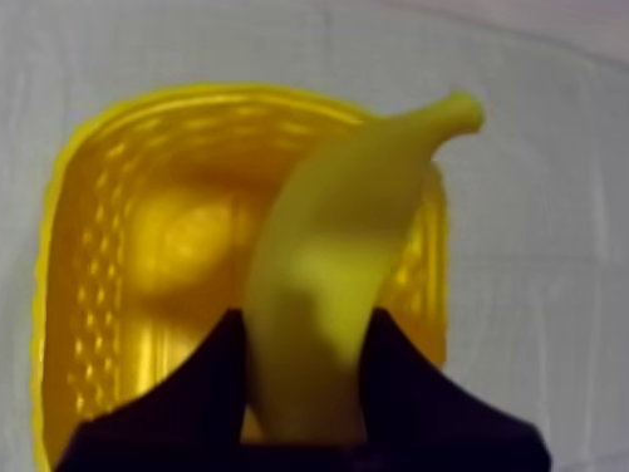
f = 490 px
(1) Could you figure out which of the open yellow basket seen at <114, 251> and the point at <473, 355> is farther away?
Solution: The point at <473, 355>.
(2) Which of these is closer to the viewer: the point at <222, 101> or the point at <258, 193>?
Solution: The point at <222, 101>.
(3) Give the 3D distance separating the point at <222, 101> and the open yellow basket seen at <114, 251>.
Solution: 104 millimeters.
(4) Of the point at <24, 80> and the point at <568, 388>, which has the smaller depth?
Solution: The point at <24, 80>.
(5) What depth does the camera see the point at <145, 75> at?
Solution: 302 millimeters.
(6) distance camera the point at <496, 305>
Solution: 328 millimeters.
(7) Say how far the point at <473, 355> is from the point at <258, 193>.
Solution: 183 millimeters.
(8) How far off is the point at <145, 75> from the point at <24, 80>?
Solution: 90 millimeters.
